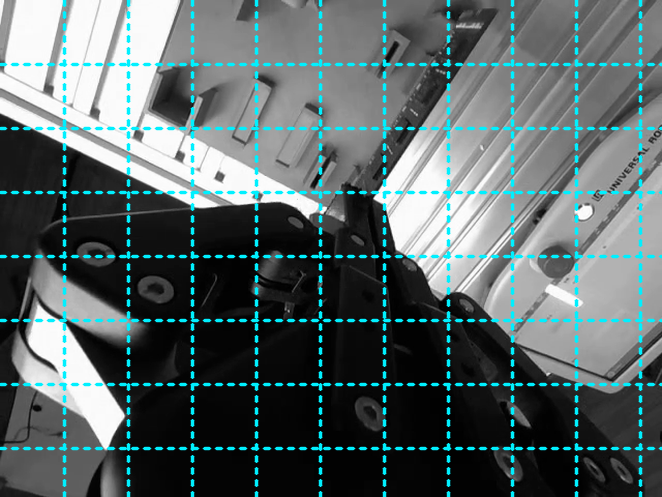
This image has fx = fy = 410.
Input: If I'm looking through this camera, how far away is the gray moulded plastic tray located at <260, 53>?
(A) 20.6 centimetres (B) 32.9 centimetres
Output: B
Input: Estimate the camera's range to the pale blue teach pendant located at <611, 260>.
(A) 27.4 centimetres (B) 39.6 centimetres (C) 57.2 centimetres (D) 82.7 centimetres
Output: B
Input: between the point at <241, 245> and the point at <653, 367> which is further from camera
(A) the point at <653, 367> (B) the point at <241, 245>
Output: A
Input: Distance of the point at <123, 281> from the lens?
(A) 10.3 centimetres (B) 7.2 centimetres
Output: B
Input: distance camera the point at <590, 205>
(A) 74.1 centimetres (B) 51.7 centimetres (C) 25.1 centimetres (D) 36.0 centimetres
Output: D
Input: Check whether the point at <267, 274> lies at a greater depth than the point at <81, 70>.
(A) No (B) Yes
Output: A
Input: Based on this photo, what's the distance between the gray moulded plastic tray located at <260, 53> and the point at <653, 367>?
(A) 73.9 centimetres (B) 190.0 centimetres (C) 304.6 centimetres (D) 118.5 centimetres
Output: B
